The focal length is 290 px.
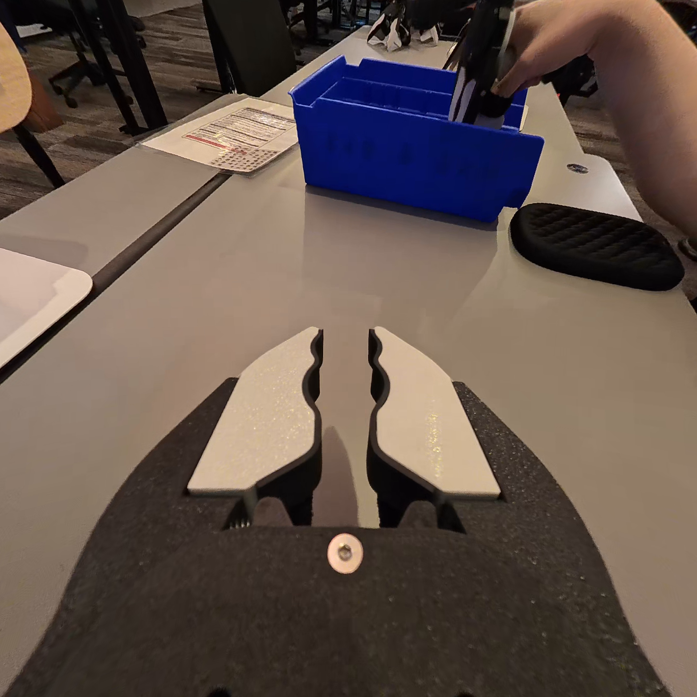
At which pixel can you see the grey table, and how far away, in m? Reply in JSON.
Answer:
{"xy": [264, 264], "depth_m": 0.312}

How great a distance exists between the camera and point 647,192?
13.41 inches

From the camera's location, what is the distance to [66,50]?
3021 millimetres

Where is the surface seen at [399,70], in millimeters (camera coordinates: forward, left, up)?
(439, -76, 417)

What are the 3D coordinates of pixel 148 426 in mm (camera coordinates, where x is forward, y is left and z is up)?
(205, 140, -55)

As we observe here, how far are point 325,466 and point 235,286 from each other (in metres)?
0.19

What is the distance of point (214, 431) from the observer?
76 mm

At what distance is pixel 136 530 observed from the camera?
5.5cm

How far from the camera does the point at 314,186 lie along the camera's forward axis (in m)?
0.41

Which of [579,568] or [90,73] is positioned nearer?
[579,568]

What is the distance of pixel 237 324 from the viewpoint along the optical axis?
26.3 centimetres

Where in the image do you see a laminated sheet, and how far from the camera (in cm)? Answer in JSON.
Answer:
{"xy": [241, 135], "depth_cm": 49.4}

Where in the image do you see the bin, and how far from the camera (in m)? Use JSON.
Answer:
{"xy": [415, 170], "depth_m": 0.355}

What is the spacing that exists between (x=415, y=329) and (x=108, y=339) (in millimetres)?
265

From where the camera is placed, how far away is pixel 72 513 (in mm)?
172

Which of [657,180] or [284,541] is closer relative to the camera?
[284,541]

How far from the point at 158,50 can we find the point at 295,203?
4.89 metres

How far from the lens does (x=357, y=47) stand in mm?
1073

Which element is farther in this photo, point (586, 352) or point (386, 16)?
point (386, 16)

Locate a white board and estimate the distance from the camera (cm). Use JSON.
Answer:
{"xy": [30, 298], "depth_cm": 25.9}

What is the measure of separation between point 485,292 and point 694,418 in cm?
19.1
